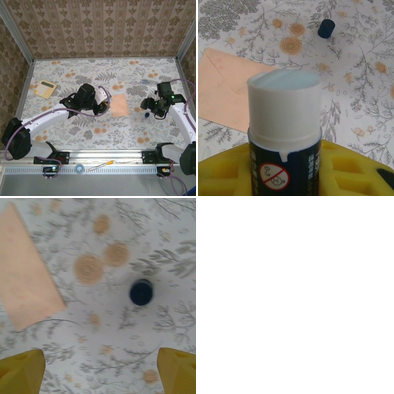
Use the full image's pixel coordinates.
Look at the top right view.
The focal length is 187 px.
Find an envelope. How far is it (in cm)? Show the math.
Location: (217, 91)
Edges: (213, 121), (235, 56)
Size in the image = sqrt((235 - 213)^2 + (121 - 56)^2) = 69 px
Physical size ≈ 11.0 cm
Distance = focal length * physical size / size in the image = 187 * 11.0 / 69 = 29.8 cm
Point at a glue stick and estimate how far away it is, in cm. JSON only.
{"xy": [284, 110], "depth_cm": 4.9}
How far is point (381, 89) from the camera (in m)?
0.306
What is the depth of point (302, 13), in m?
0.367
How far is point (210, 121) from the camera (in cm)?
25.7
